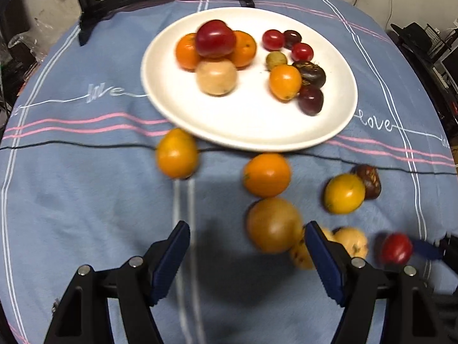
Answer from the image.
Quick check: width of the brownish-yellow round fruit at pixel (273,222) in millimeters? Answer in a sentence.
I'd put it at 43 millimetres.
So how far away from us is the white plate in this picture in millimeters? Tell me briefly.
About 189 millimetres from the camera.
